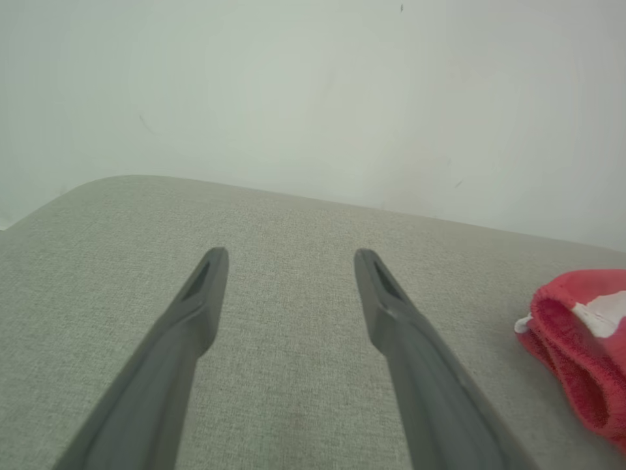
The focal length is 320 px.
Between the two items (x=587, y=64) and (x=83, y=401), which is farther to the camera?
(x=587, y=64)

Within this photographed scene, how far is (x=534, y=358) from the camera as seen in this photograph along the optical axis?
23.5 cm

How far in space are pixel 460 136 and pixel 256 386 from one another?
53.9 centimetres

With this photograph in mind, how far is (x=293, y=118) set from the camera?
1.788 feet

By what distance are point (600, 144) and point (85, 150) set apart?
0.926 meters

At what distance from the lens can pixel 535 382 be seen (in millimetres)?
217

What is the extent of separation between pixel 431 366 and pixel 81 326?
22.2cm

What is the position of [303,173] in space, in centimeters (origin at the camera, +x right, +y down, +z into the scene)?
(-1.9, -11.3, 59.2)

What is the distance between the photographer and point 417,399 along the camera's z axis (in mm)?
68

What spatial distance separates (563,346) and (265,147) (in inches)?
19.56

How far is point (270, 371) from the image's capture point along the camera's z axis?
0.190m

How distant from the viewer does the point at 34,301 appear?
0.203 metres

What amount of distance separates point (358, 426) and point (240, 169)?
501 mm

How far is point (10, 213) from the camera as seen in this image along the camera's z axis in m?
0.633

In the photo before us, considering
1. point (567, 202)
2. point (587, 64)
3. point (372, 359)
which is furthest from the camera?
point (567, 202)

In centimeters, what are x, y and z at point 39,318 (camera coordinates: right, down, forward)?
(-18.8, 5.7, 19.1)

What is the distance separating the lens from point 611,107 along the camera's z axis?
0.539 meters

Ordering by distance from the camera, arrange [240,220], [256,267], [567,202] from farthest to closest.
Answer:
[567,202] → [240,220] → [256,267]

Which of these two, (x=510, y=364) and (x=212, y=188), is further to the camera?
(x=212, y=188)

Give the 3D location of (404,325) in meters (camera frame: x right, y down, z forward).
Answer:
(0.022, 0.022, 0.080)

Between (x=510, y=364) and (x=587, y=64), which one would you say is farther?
(x=587, y=64)

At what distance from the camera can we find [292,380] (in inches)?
7.40

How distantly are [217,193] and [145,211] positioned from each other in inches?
3.73
